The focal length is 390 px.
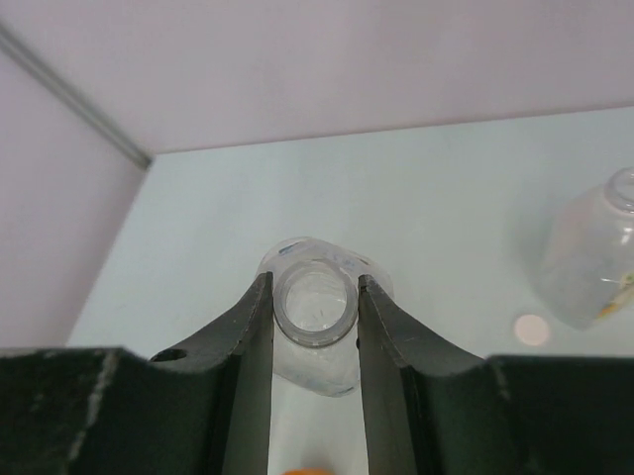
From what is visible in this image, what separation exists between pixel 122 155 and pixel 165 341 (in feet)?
1.64

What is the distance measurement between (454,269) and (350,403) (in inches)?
9.01

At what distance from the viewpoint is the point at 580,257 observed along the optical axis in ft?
1.16

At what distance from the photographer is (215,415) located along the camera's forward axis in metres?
0.06

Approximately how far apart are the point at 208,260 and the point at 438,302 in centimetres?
41.5

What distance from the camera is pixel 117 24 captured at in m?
0.62

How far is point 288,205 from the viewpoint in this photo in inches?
27.77

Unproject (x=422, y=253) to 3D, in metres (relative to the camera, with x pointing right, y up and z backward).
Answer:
(0.148, -0.020, -0.567)

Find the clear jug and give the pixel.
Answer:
(591, 251)

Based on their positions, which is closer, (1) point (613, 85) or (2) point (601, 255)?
(2) point (601, 255)

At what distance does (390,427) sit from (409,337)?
0.02 meters

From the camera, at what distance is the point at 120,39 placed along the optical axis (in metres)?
0.65

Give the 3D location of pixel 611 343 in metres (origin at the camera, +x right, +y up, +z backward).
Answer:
(0.327, -0.117, -0.431)

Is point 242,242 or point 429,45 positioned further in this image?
point 242,242

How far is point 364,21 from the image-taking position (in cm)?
53.2

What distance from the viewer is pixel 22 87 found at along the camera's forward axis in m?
0.72

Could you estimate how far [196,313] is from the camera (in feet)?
2.18

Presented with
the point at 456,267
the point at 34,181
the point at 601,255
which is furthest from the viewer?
the point at 34,181
